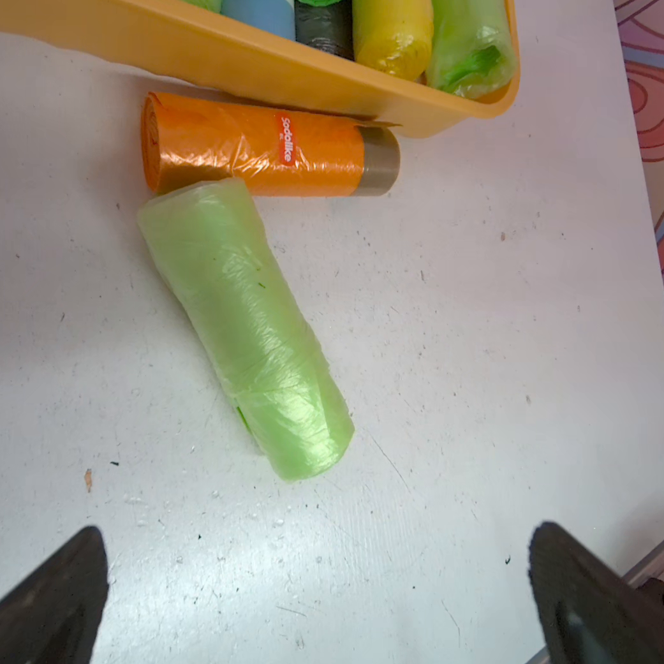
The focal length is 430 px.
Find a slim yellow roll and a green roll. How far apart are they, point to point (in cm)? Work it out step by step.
Slim yellow roll: at (394, 14), depth: about 22.3 cm
Green roll: at (203, 229), depth: about 18.7 cm
Offset in the image plane: about 14.3 cm
Depth offset = 22.3 - 18.7 = 3.6 cm
Total distance = sqrt(offset in the image plane^2 + depth offset^2) = sqrt(14.3^2 + 3.6^2) = 14.7 cm
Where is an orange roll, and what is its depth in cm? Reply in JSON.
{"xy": [292, 152], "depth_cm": 22.8}
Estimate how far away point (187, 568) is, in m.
0.215
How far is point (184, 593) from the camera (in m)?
0.213
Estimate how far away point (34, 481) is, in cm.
18.7
